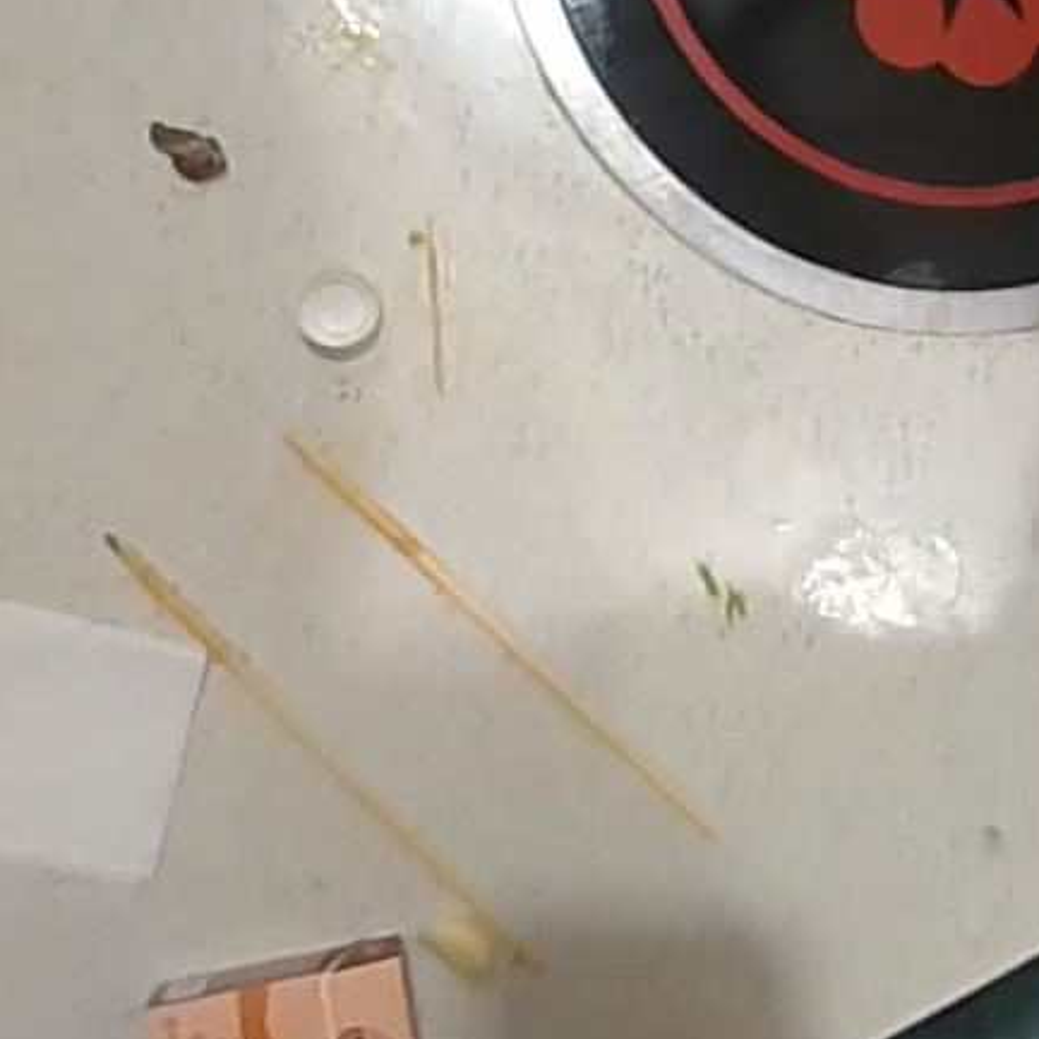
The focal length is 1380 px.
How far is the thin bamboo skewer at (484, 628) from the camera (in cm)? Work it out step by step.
Endpoints: (290, 435), (709, 835)
Actual span: about 22.5 cm
Apparent span = sqrt((709 - 290)^2 + (835 - 435)^2) = 579 px
Depth = focal length * actual span / apparent span = 1380 * 22.5 / 579 = 53.6 cm
